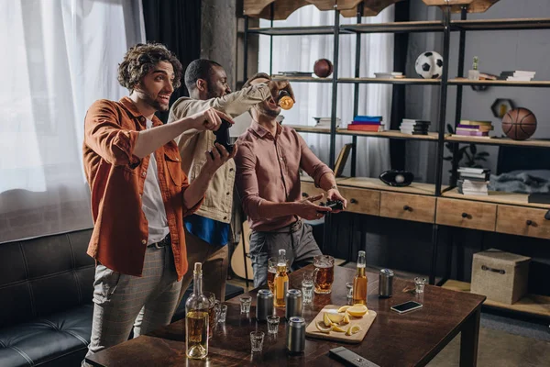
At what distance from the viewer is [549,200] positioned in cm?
383

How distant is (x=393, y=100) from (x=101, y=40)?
287cm

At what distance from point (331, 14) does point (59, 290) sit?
326 centimetres

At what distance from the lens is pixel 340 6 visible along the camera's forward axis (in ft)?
13.9

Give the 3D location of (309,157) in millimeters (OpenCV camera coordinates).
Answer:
(174, -132, 3021)

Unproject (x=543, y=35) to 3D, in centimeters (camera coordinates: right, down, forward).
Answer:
(237, -131, 528)

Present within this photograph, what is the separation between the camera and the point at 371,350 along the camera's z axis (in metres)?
1.79

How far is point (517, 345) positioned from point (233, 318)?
2.16 m

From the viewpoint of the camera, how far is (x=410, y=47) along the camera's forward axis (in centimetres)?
569

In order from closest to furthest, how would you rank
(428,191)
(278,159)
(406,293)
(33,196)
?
(406,293) → (278,159) → (33,196) → (428,191)

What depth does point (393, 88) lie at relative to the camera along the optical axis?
217 inches

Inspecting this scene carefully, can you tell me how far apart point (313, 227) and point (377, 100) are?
1525 mm

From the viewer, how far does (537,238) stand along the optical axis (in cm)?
401

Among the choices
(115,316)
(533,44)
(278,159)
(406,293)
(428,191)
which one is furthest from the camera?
(533,44)

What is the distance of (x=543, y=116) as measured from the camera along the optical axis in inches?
212

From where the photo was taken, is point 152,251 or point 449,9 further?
point 449,9

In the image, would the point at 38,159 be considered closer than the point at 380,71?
Yes

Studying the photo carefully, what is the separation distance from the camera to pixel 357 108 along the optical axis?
515 centimetres

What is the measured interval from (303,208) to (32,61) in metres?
1.81

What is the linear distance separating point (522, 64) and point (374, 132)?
1.99 meters

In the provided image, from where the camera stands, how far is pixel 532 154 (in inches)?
198

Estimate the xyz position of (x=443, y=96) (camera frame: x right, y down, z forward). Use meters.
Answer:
(1.11, -0.57, 3.96)

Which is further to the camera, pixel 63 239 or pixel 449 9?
pixel 449 9
